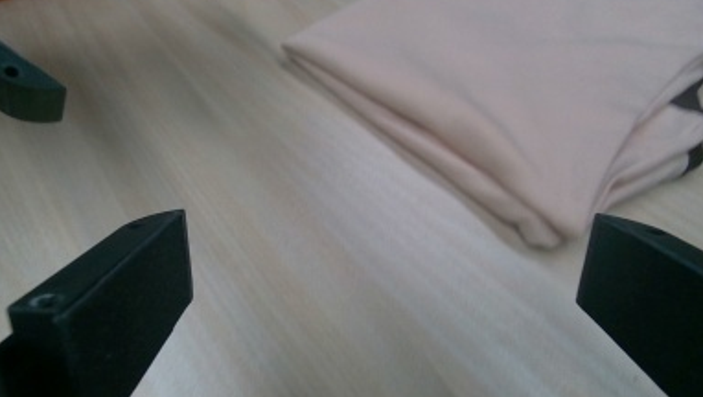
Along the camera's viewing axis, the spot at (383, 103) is 0.20 m out.
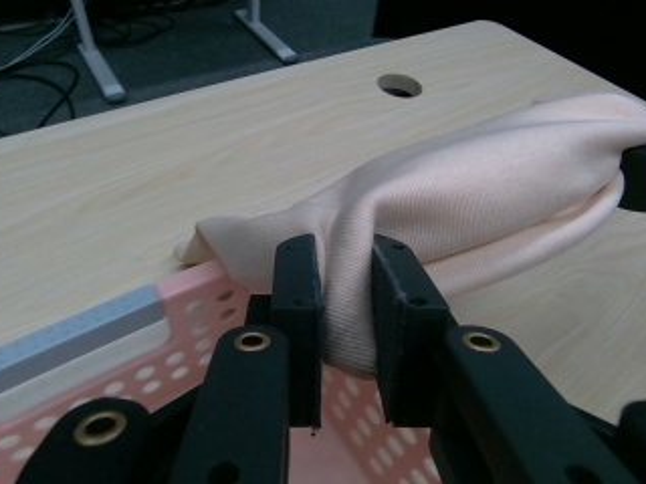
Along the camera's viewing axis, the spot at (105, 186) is 0.34 m out.
